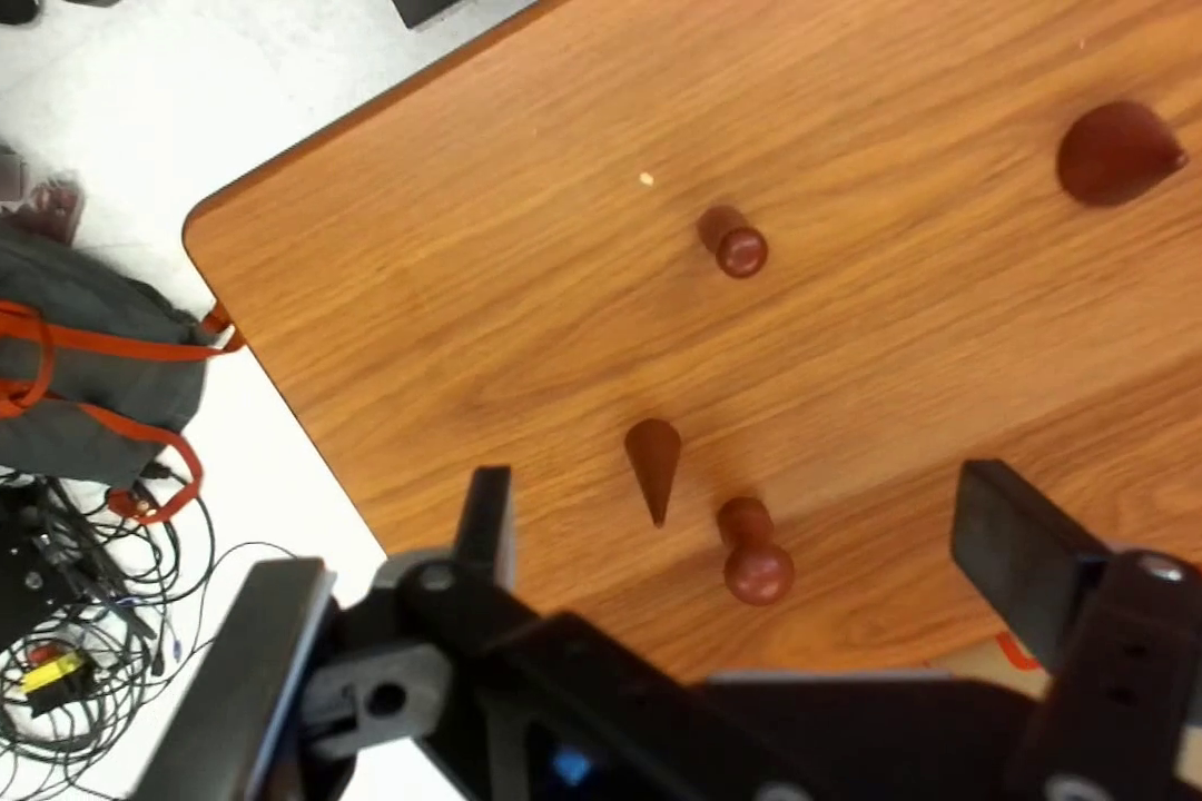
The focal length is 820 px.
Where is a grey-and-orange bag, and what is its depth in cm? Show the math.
Position in the image: (48, 357)
Edges: (6, 466), (77, 252)
Span in the image = √((77 − 6)² + (466 − 252)²) = 225 px
True span ≈ 29.0 cm
Depth = focal length × true span ÷ span in the image = 820 × 29.0 ÷ 225 = 105.7 cm
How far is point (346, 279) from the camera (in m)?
0.342
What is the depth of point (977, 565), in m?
0.154
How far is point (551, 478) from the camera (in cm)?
36.7
